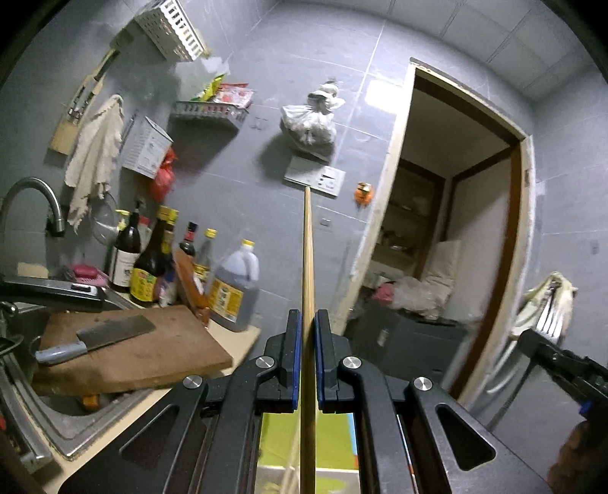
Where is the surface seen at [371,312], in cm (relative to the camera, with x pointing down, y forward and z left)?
(34.9, 139.8, -41.7)

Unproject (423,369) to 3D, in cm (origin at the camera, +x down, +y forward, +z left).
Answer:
(62.7, 106.6, -65.6)

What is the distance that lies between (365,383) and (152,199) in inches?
33.18

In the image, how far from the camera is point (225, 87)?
24.70 inches

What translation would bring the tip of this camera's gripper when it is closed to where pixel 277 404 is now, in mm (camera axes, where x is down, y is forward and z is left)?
(13, -66, 9)

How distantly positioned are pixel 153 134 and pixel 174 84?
22.6 centimetres

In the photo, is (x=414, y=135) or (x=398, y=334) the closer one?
(x=398, y=334)

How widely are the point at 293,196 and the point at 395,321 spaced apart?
822 mm

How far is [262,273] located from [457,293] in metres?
1.331

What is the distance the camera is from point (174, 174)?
0.700 metres

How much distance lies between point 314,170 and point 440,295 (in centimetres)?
129.6

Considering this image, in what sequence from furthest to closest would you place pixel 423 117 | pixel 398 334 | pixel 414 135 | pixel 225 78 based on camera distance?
pixel 414 135 > pixel 423 117 > pixel 398 334 > pixel 225 78

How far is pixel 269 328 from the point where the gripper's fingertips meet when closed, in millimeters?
616

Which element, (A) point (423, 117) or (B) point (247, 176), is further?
(A) point (423, 117)

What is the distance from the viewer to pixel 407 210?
1.956 metres

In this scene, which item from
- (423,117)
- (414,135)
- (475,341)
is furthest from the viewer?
(414,135)

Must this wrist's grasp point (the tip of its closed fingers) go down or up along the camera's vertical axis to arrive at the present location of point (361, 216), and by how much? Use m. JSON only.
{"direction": "up", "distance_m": 0.159}

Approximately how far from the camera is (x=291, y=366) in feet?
0.250

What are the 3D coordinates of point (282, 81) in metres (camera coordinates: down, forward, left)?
(-0.652, 0.689, 0.086)

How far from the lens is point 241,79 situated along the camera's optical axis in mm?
692

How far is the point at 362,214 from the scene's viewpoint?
2.279ft

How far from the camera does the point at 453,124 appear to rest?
4.337ft

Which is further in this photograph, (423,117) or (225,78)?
(423,117)

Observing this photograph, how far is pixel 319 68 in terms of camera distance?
2.238ft

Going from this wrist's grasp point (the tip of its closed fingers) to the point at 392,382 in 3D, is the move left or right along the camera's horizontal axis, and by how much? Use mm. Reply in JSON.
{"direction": "right", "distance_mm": 31}

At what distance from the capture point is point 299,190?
2.277ft

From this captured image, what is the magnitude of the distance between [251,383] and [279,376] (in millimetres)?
11
